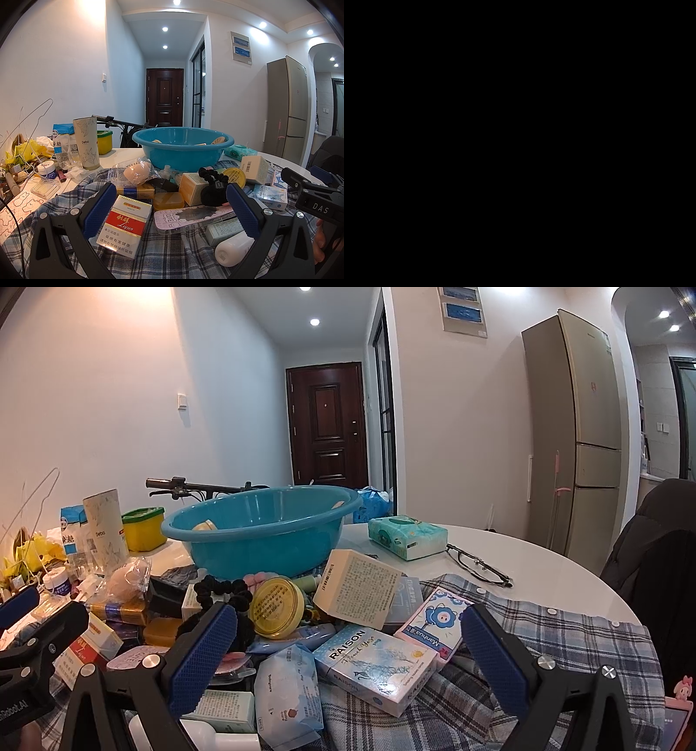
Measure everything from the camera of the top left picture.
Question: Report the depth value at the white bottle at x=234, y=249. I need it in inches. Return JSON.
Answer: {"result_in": 4.1}

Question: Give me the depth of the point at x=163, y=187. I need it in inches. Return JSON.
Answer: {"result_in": 9.3}

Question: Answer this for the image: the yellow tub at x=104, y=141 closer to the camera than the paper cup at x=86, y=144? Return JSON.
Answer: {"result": false}

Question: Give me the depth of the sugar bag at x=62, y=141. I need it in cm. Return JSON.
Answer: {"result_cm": 32.1}

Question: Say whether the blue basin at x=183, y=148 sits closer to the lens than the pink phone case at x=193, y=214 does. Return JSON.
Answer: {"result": false}

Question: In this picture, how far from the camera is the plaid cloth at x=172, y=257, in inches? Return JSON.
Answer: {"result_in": 5.1}

